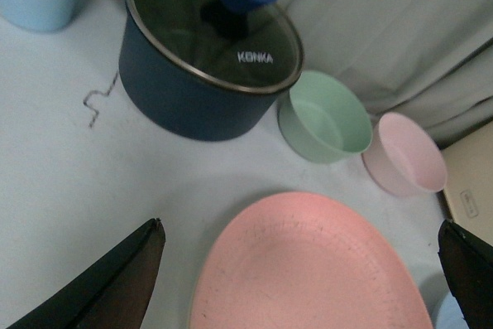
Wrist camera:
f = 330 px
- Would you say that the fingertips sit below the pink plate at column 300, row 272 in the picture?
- No.
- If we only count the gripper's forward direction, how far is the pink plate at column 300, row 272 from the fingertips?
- 120 mm.
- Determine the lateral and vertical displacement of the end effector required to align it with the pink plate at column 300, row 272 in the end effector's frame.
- Right: 23 mm / down: 166 mm.
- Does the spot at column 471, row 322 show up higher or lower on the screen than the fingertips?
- Lower.
